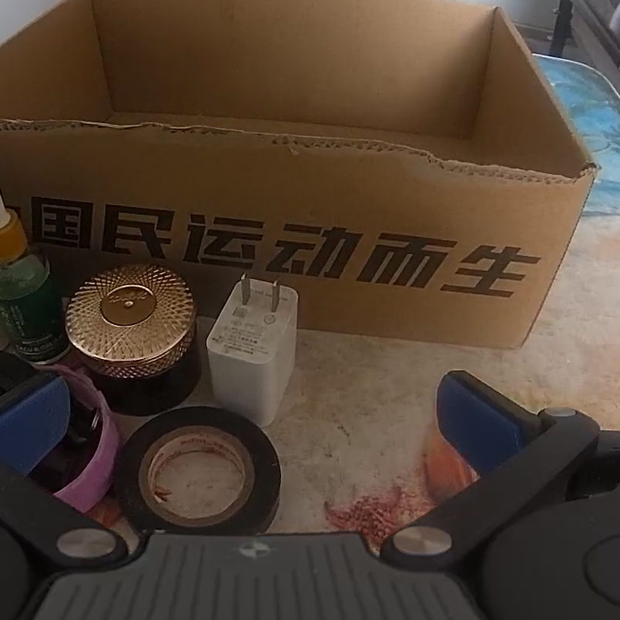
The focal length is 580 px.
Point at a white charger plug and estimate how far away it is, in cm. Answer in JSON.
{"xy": [252, 350], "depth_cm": 21.6}
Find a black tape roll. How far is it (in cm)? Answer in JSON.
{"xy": [198, 470], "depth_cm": 22.5}
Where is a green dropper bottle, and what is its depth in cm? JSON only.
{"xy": [13, 269], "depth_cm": 23.4}
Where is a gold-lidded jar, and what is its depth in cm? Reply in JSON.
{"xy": [132, 331], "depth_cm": 22.7}
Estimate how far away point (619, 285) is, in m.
0.299
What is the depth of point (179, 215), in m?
0.245
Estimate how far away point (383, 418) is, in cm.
24.2
